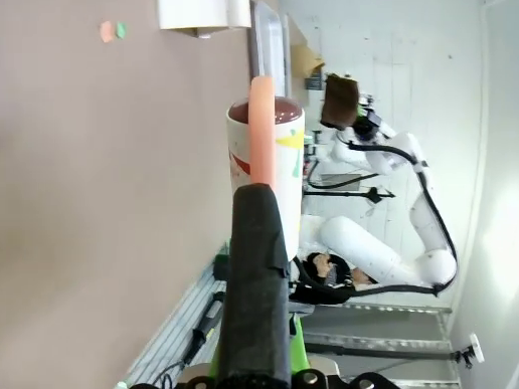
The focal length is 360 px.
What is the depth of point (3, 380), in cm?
20.4
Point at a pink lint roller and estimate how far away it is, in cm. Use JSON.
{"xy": [262, 160], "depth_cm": 16.8}
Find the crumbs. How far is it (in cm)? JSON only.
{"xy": [107, 31], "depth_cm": 27.8}
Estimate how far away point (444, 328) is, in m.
4.168
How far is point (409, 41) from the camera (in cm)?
306.8
